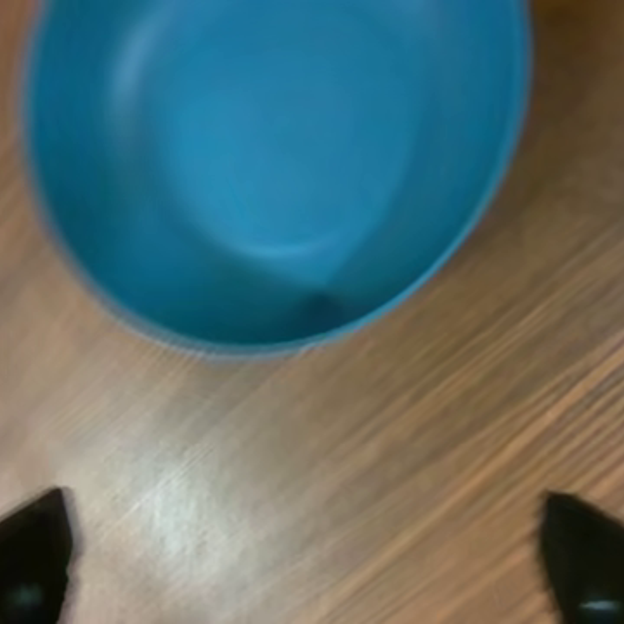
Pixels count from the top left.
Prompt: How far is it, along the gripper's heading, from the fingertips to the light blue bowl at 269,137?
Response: Around 19.2 cm forward.

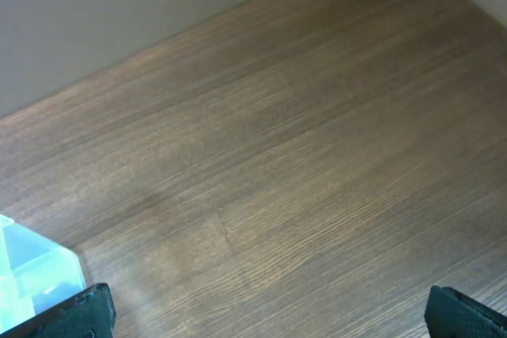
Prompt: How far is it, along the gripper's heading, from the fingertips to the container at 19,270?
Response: Around 13.1 cm forward.

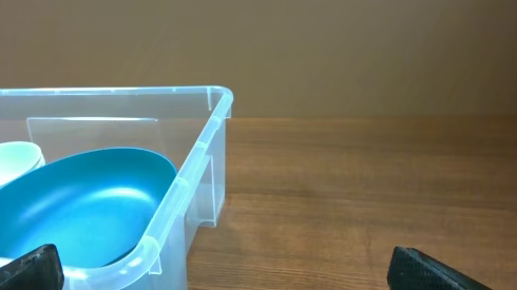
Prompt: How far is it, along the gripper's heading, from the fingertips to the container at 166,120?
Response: Around 30.9 cm forward.

